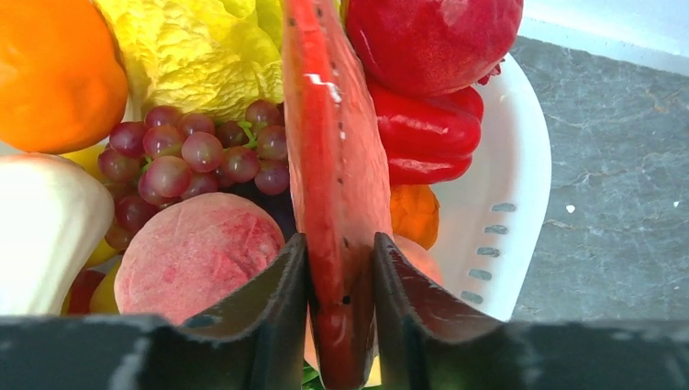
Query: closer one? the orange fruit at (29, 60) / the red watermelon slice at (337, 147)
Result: red watermelon slice
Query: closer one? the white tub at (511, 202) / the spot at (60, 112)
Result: spot at (60, 112)
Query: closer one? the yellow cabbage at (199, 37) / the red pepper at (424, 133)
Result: yellow cabbage
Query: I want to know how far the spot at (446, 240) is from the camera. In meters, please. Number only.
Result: 0.228
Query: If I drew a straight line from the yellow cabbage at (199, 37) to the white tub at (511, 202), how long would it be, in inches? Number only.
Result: 6.2
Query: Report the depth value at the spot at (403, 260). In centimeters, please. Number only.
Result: 11.5
